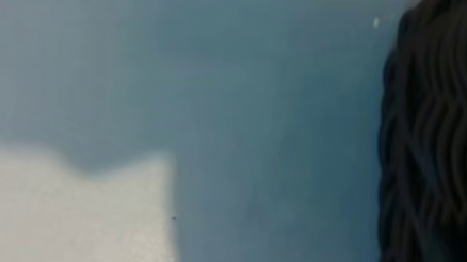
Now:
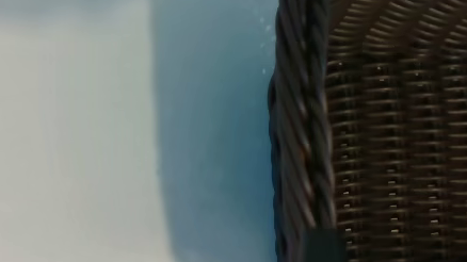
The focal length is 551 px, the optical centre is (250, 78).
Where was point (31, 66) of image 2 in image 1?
out of view
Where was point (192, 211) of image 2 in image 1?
out of view
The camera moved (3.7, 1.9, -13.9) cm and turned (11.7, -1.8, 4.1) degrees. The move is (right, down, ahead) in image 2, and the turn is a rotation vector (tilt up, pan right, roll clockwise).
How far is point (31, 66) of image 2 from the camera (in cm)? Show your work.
Same point in image 1: out of view, so can't triangulate
Estimated depth: about 20.4 cm
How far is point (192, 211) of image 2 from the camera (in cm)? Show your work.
Same point in image 1: out of view, so can't triangulate
Estimated depth: about 21.9 cm
